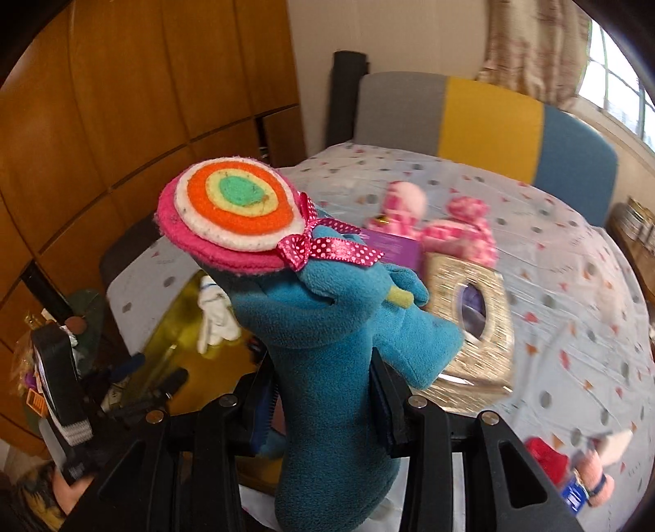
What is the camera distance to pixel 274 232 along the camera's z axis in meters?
0.080

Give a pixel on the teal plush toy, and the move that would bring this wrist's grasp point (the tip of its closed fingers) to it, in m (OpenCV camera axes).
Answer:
(328,368), offset (0.001, -0.006, -0.042)

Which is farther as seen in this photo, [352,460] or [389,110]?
[389,110]

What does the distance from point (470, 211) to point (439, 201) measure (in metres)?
0.264

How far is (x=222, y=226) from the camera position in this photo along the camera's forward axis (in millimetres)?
72

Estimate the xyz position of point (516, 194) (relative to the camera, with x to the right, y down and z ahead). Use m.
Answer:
(0.584, -0.271, 0.548)

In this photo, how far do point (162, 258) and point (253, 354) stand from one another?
408mm

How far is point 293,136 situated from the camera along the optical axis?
1.311 meters

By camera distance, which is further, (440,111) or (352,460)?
(440,111)

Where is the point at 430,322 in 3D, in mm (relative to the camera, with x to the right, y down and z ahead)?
(65, 22, 140)

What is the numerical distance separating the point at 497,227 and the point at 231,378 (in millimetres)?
638

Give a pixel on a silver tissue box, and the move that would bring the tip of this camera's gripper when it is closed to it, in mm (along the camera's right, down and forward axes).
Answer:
[471, 319], offset (153, -1, 95)

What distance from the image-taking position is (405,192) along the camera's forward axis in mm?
356

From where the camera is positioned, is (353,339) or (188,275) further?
(188,275)

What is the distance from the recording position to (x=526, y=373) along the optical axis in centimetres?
26.5

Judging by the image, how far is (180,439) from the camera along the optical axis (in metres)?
0.062

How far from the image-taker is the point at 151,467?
44 millimetres

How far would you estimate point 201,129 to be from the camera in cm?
83.8

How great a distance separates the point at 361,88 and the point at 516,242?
2.904 feet
